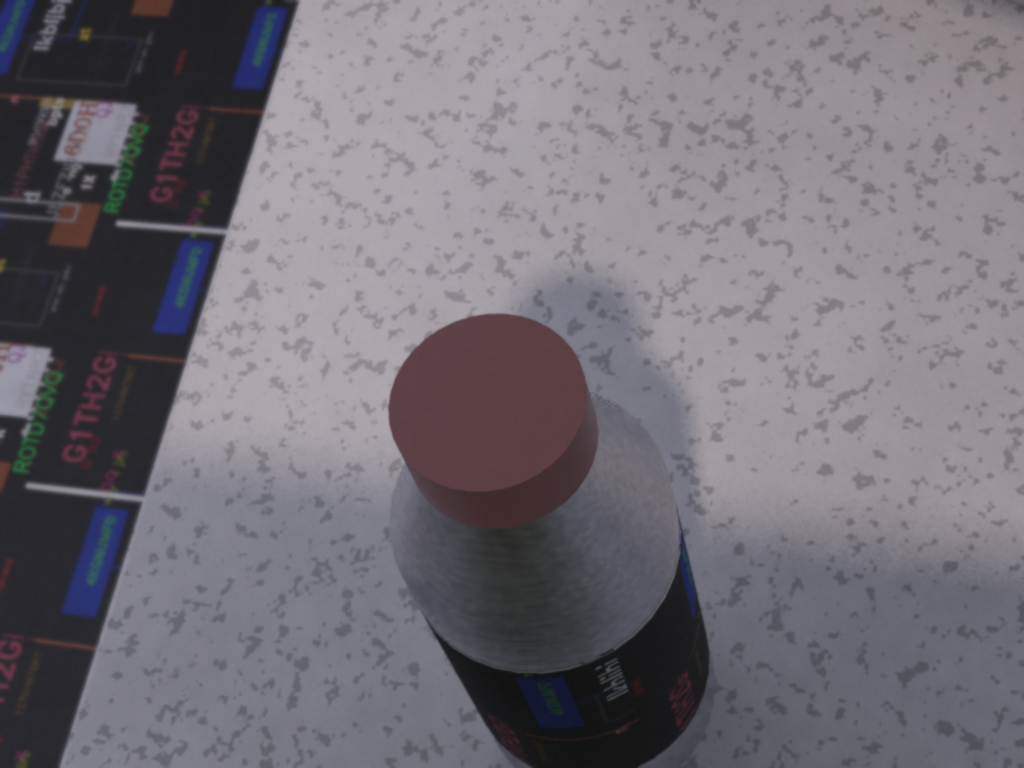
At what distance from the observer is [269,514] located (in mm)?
425

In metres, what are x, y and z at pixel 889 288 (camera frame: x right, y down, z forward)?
(0.084, -0.021, 0.426)

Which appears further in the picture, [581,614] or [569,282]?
[569,282]

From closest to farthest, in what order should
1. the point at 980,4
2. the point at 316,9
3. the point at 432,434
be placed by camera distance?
1. the point at 432,434
2. the point at 980,4
3. the point at 316,9

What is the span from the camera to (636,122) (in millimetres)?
459

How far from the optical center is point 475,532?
11.55 inches

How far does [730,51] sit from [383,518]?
144 millimetres

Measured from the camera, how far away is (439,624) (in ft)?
1.03

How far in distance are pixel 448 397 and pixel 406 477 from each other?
0.03 meters

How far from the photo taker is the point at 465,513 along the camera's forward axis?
286 mm

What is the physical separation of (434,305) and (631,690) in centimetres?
13.6

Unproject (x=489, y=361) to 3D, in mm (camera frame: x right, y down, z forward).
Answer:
(-3, -3, 288)

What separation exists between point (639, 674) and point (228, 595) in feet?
0.39

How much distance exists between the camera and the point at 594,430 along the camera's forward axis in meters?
0.29

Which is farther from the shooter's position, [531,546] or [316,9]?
[316,9]

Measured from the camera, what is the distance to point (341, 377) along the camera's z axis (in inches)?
17.29

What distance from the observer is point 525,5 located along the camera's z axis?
1.583 feet
